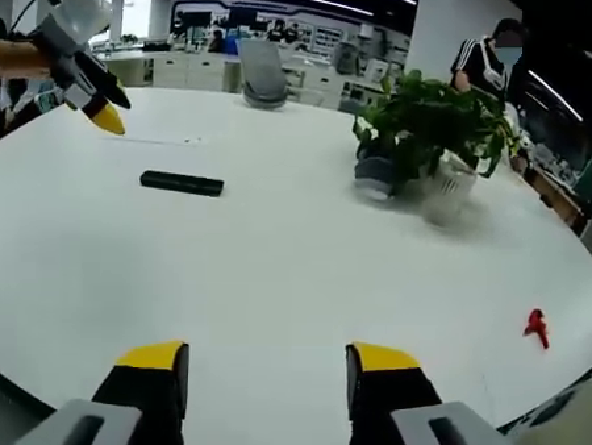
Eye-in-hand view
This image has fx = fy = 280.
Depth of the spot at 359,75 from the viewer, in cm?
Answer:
297.6 centimeters
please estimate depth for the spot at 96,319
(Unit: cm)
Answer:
22.5 centimeters
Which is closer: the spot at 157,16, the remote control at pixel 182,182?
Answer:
the remote control at pixel 182,182
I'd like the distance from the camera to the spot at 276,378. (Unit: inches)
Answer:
9.3 inches
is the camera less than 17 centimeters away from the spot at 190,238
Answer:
nope
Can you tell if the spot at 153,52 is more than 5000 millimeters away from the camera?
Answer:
nope
